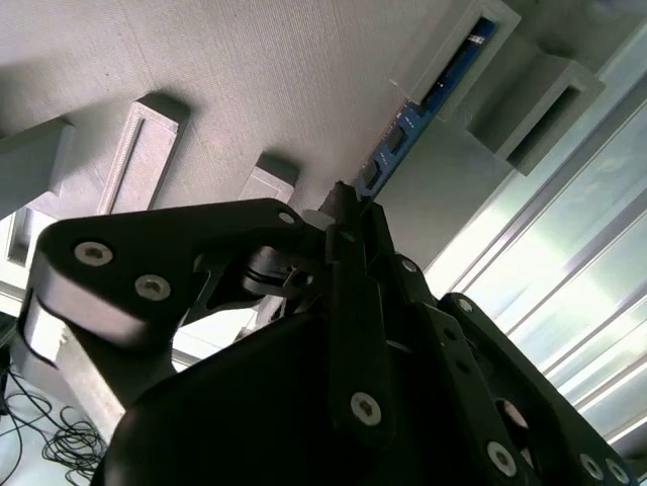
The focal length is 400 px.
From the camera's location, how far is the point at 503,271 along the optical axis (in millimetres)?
193

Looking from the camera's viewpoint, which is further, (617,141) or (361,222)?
(617,141)

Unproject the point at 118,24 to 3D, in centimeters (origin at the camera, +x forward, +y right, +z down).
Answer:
(13.7, -7.0, -7.4)

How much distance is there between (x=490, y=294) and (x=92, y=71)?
0.20 meters

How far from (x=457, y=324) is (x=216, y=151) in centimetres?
11.2

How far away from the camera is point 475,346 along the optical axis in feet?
0.35

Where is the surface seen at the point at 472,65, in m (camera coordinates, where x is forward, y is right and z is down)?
(0.119, 0.045, -0.052)

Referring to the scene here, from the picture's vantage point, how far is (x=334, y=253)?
105 mm

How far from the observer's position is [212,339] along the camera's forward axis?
0.732ft

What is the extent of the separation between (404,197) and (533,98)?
59mm

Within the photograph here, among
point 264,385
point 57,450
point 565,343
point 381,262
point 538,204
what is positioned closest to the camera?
point 264,385

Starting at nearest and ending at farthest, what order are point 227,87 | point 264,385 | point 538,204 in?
point 264,385, point 227,87, point 538,204

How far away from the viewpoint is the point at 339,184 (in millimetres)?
147

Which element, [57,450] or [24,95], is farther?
[57,450]

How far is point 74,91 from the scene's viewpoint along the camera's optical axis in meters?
0.15

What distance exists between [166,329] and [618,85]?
0.18m

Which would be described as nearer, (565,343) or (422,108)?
(422,108)

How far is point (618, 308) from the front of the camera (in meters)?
0.20

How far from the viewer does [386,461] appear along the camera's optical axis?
64 mm

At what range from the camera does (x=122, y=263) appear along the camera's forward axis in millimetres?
74

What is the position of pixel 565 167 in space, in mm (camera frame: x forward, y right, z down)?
(166, 102, -30)

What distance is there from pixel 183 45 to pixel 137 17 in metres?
0.02
